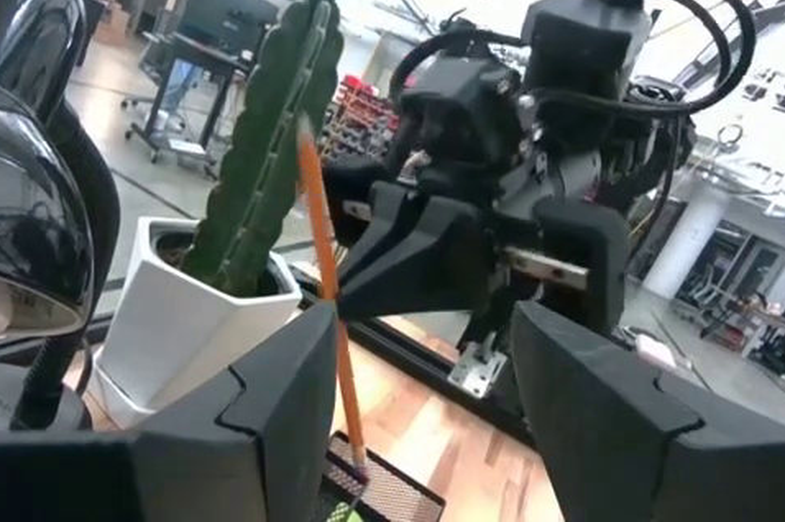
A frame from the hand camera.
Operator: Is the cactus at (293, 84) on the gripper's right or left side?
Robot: left
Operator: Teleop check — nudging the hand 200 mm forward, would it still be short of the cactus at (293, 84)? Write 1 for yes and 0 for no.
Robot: 1
